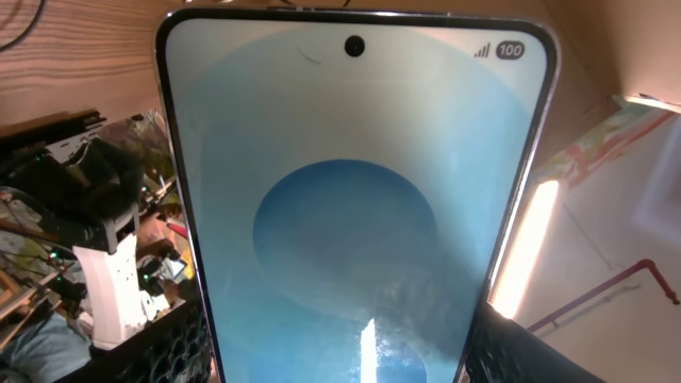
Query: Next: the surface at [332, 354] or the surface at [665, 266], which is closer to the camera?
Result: The surface at [332, 354].
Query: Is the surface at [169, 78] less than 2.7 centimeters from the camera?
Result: No.
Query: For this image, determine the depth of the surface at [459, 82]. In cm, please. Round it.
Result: 6 centimeters.
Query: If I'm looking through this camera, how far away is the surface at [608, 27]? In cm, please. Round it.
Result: 68 centimeters.
